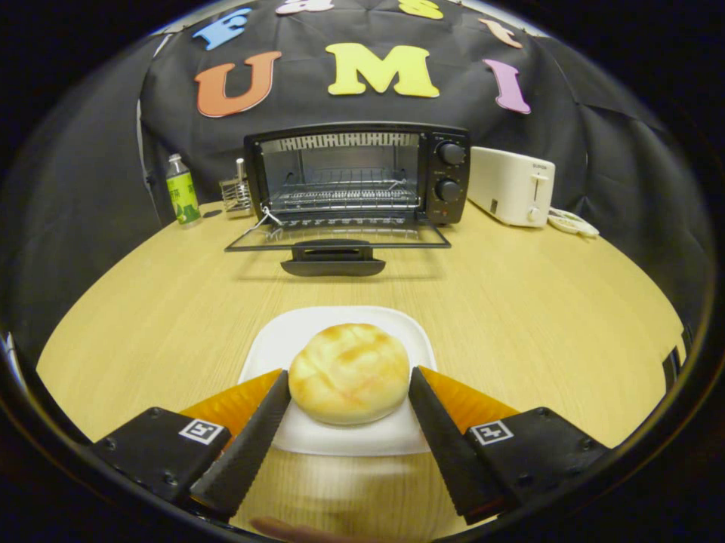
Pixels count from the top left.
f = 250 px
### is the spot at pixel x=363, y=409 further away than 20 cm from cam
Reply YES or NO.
NO

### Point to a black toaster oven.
x=358, y=173

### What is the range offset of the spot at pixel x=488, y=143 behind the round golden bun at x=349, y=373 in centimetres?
Measured from the camera, the spot at pixel x=488, y=143 sits behind the round golden bun at x=349, y=373 by 50.3 cm.

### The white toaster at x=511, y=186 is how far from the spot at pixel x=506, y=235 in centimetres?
The distance of the spot at pixel x=506, y=235 from the white toaster at x=511, y=186 is about 10.6 cm.

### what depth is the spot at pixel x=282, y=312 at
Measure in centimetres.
The camera is separated from the spot at pixel x=282, y=312 by 22.0 cm.

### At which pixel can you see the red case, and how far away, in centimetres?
I can't tell, because I don't see any red case.

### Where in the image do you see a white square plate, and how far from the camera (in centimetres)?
x=279, y=342, 17.9 cm

